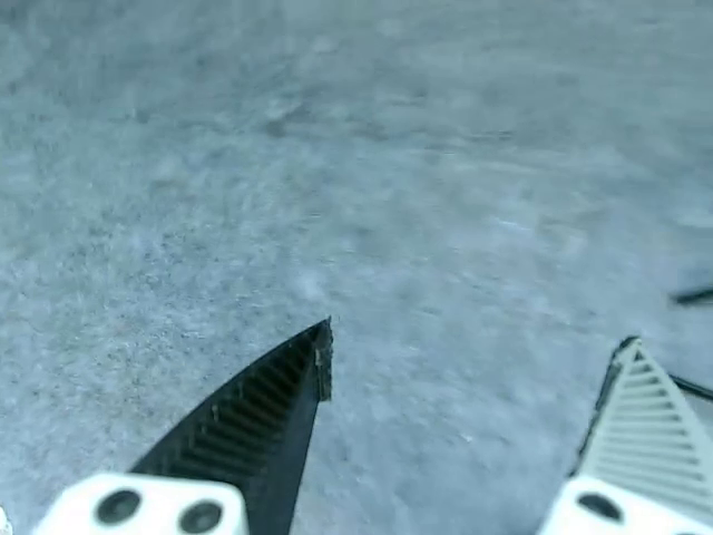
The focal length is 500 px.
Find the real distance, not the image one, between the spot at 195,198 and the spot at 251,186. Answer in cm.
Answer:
2 centimetres
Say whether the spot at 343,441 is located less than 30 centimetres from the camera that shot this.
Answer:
yes
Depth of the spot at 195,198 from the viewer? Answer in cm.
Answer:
19 centimetres
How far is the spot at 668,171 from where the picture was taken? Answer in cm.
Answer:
17 centimetres
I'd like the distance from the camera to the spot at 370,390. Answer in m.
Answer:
0.20 metres
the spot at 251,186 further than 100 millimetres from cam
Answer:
yes
